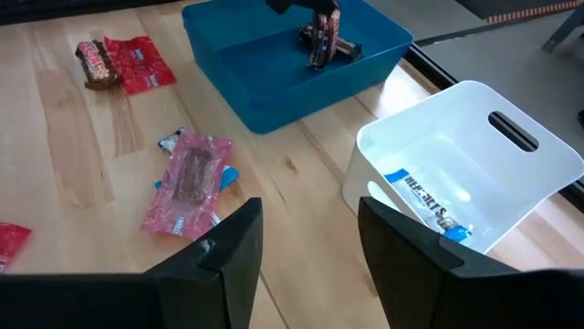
**move needed by the fingertips to reach the brown candy bar located at (102, 74), gripper frame
Answer in cm.**
left 23.4; up 3.1; forward 26.7

**what sideways move puts the gripper in line with the packet located at (432, 213)? Answer in cm.**
right 13.1

**Could you estimate how far the packet located at (432, 213) is from the camera? Answer in cm. Leave out the unit.**
29.6

